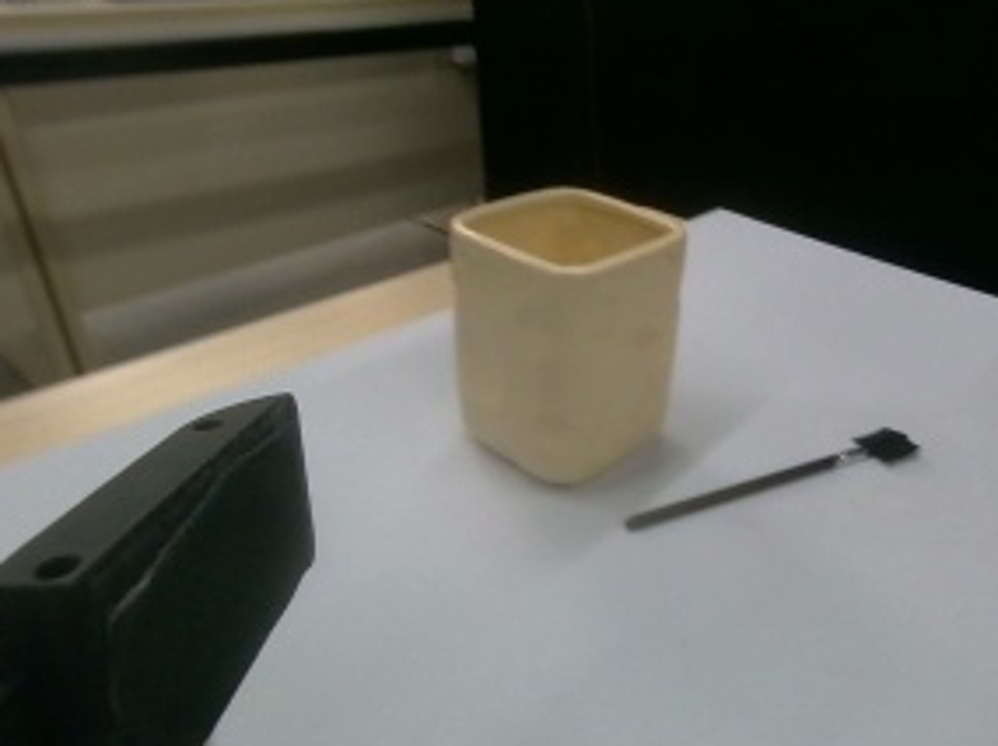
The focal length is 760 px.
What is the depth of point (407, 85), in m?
1.629
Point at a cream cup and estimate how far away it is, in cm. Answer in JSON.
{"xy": [569, 330], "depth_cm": 30.0}
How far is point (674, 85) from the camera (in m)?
1.265
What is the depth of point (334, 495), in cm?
33.6
